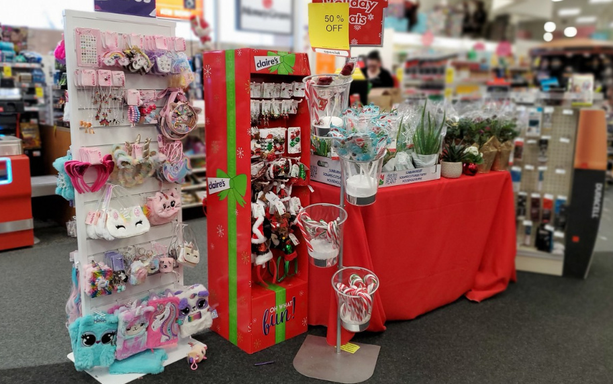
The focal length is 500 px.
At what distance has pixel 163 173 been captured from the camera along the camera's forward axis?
259 centimetres

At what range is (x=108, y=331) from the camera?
2.49 metres

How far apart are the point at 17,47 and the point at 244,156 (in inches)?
142

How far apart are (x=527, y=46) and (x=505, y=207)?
1070 cm

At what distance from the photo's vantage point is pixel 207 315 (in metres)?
2.77

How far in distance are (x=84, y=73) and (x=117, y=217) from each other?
0.69 meters

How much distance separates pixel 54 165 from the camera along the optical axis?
2.40m

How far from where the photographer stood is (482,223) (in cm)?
355

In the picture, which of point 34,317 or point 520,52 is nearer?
point 34,317

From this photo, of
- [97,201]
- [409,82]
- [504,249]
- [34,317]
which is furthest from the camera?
[409,82]

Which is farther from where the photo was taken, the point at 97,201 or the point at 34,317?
the point at 34,317

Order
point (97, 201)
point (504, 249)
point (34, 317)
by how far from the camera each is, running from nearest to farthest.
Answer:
point (97, 201) < point (34, 317) < point (504, 249)

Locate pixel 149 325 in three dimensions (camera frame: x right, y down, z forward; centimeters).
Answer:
(-82, 70, 261)

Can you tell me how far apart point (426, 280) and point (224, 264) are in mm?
1293

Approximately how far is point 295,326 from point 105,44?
1.83 meters

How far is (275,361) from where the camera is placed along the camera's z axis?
8.81 ft

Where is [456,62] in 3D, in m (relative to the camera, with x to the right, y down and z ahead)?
(2.64, -2.28, 8.92)

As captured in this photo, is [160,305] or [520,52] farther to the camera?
[520,52]

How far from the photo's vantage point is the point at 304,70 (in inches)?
109

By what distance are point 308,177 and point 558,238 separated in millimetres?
2533

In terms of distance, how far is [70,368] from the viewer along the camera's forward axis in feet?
8.36

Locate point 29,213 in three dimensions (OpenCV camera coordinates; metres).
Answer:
(-2.38, 0.19, 4.30)

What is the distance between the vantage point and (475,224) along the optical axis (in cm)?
349
